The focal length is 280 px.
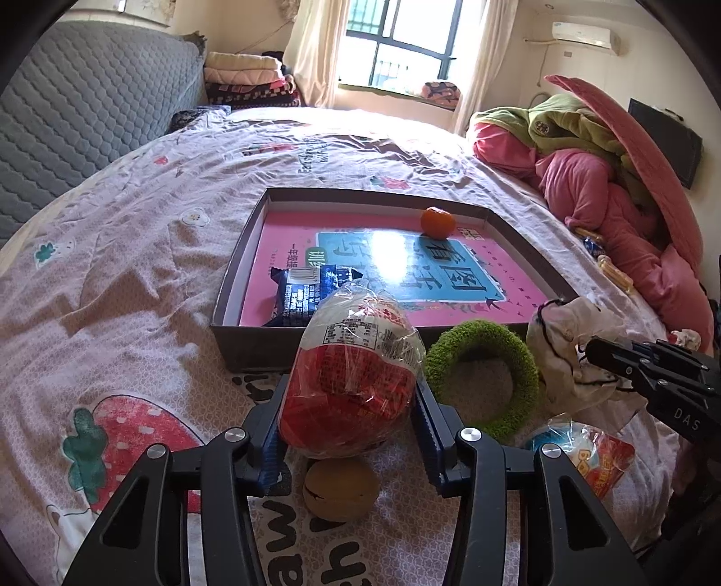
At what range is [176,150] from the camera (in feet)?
1.500

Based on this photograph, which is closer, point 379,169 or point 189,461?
point 189,461

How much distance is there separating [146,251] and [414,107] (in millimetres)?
3032

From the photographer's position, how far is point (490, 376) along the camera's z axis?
17.3cm

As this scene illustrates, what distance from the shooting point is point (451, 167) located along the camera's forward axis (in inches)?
23.68

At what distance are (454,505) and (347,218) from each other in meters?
0.295

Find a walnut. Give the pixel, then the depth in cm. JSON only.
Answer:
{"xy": [340, 489], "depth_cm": 9.8}

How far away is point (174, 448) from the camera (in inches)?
4.04

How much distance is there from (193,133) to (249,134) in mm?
183

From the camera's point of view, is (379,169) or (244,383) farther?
(379,169)

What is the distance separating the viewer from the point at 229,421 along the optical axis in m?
0.126

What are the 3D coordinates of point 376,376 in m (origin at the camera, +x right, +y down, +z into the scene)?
(0.007, 0.023, 0.092)

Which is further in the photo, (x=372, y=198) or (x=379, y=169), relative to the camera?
(x=379, y=169)

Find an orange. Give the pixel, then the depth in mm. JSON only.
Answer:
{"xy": [437, 222], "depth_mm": 295}

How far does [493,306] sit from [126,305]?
1.038 feet

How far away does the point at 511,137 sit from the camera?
74.5 centimetres

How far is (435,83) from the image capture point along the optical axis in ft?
6.874

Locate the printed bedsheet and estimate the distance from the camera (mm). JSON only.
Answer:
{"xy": [135, 253], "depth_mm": 203}

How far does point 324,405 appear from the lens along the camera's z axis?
0.085 metres

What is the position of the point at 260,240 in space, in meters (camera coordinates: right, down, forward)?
(-0.095, -0.068, 0.258)

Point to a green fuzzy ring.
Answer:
(482, 374)

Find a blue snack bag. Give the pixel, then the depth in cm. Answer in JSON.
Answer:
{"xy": [307, 295], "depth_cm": 16.8}

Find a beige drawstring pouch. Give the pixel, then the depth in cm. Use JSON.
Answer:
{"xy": [568, 343], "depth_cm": 14.0}
